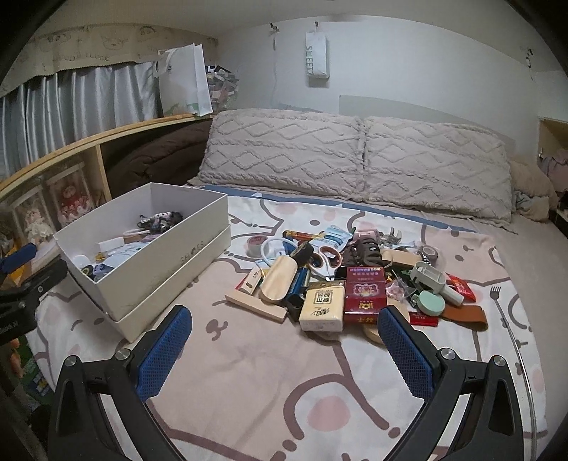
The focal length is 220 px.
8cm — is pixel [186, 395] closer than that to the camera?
nope
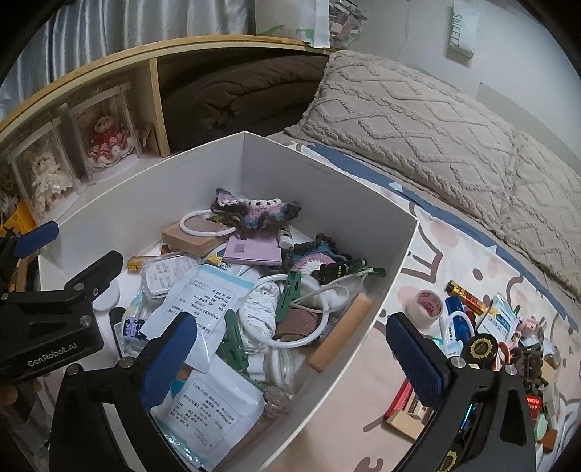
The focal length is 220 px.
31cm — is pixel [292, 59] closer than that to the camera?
nope
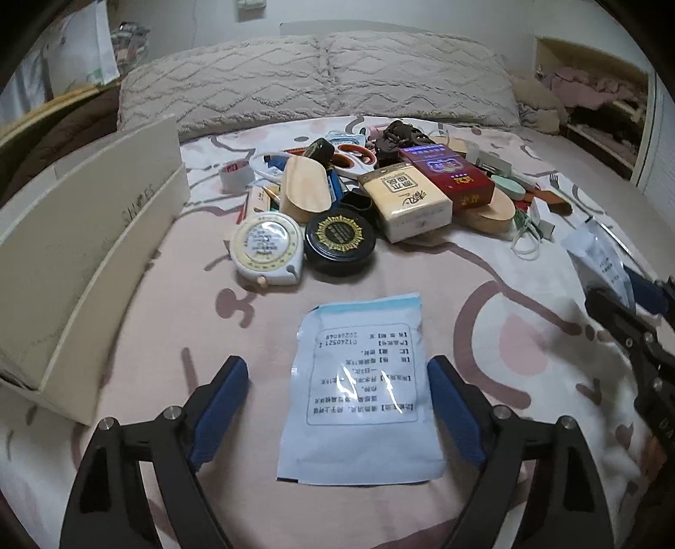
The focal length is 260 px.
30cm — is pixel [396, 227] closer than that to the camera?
yep
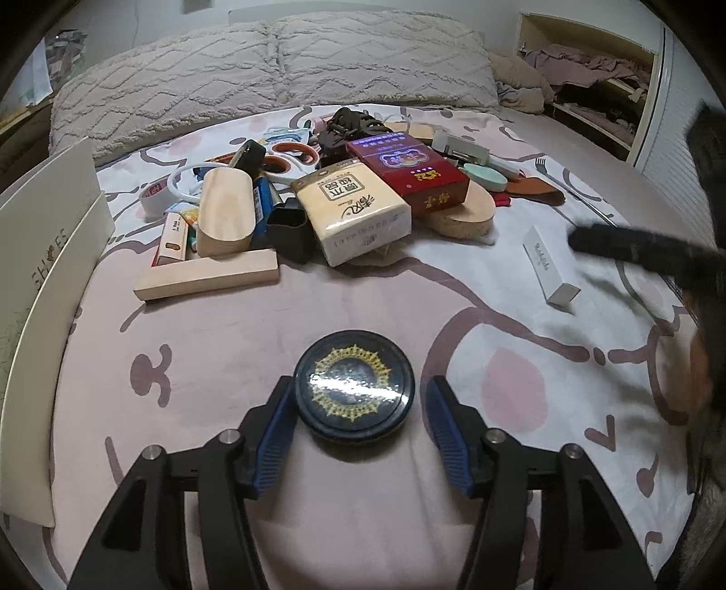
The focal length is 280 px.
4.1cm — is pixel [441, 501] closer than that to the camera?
nope
